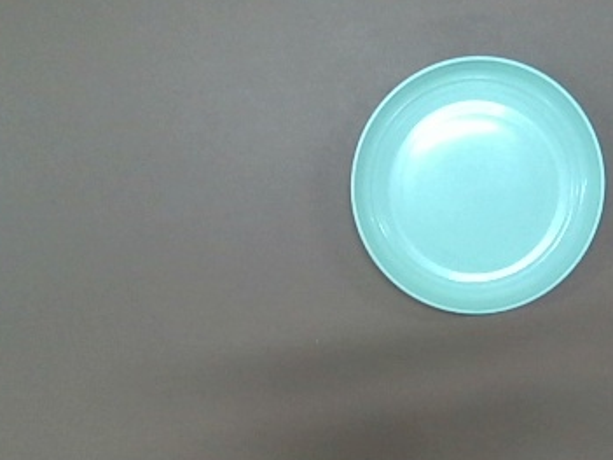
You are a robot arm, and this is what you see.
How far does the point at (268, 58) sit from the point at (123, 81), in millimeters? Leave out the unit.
117

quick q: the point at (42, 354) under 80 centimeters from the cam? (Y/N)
Y

